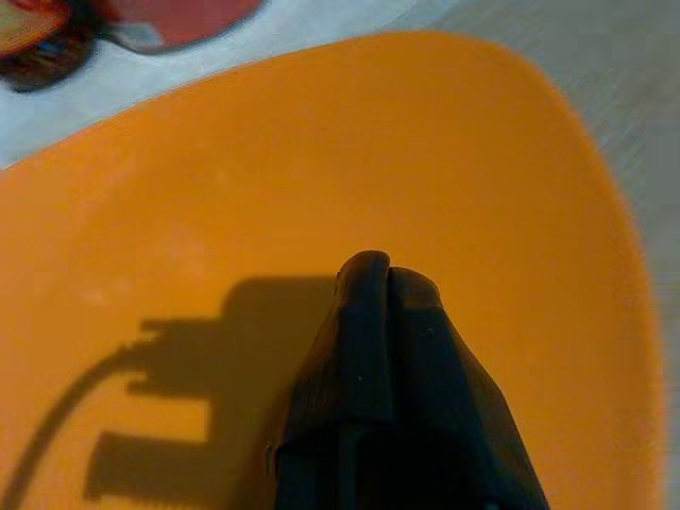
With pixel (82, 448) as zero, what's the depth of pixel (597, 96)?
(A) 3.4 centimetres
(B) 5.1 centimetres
(A) 3.4 centimetres

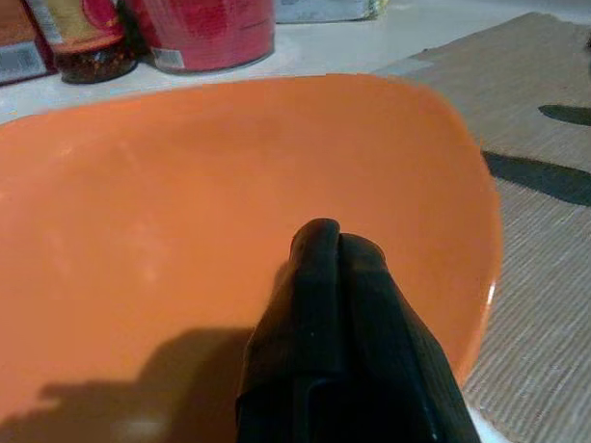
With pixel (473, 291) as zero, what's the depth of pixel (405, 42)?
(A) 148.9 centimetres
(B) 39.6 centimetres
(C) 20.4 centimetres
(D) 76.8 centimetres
(C) 20.4 centimetres

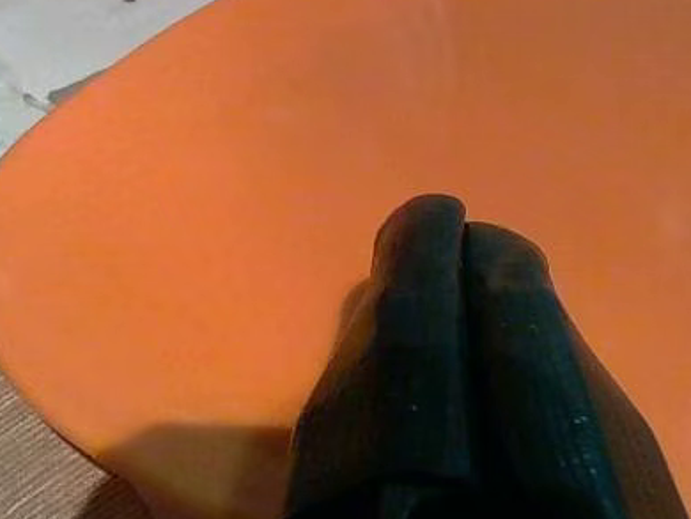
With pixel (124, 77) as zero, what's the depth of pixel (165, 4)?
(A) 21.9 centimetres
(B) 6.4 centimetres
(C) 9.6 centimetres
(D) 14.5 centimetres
(B) 6.4 centimetres

